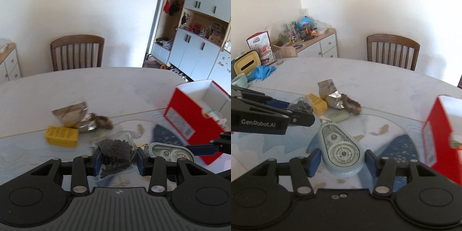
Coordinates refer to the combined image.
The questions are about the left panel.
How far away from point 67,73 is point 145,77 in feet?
1.09

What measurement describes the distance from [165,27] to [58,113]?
3.28 metres

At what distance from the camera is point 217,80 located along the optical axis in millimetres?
1554

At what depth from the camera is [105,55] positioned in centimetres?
120.3

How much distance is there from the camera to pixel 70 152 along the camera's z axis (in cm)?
27.0

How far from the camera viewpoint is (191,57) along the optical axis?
1924 millimetres

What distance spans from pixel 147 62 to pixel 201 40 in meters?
1.33

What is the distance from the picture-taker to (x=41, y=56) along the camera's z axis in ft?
3.12

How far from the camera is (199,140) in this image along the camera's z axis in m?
0.29

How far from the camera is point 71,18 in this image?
831 mm

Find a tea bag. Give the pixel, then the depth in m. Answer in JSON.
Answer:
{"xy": [117, 153], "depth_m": 0.136}

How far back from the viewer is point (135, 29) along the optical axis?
3.578ft

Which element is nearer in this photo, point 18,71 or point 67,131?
point 67,131

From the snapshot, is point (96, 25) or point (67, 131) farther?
point (96, 25)

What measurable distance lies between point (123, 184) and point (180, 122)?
0.736ft

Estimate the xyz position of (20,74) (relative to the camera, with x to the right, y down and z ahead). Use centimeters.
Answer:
(-86.1, -37.6, 93.5)

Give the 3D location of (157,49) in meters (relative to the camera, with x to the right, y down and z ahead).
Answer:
(0.960, -1.529, 2.676)

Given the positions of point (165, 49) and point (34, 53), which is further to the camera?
point (165, 49)
